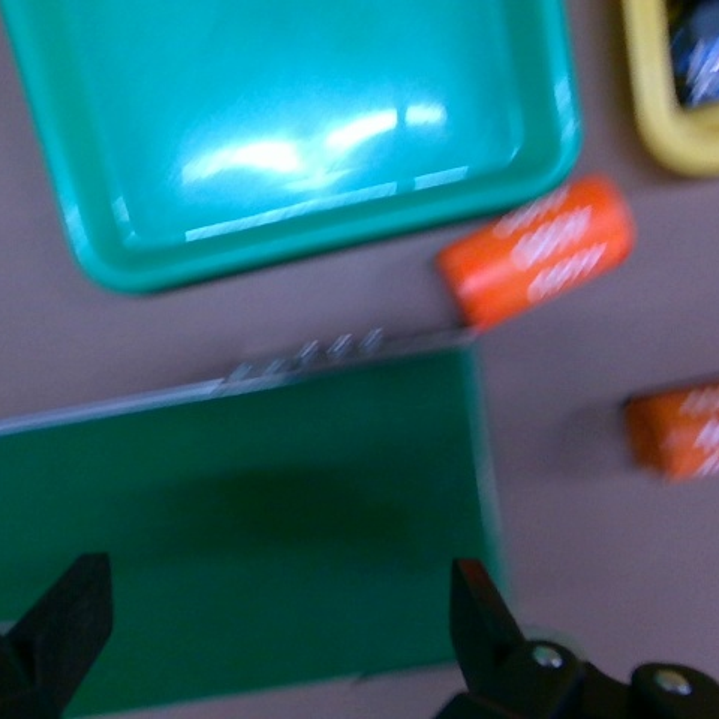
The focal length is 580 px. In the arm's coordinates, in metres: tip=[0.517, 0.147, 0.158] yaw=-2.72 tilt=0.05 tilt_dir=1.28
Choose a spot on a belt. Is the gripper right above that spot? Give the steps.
Belt: pixel (171, 510)
Spot straight below the gripper: (303, 466)
Error right in the image ≈ -0.060 m
Error up in the image ≈ -0.020 m
Image right, in the arm's axes = (cos(yaw), sin(yaw)) = (cos(-2.72), sin(-2.72)) = (-0.912, -0.409)
Image up, in the arm's axes = (-sin(yaw), cos(yaw)) = (0.409, -0.912)
Move = error right · image right + error up · image up = -0.060 · (-0.912, -0.409) + (-0.020) · (0.409, -0.912) = (0.047, 0.043) m
New position = tip + move = (0.517, 0.147) + (0.047, 0.043) = (0.564, 0.190) m
Length of the move = √(0.047² + 0.043²) = 0.064 m
Lined up (within 0.02 m)? 0.064 ≥ 0.02, so no
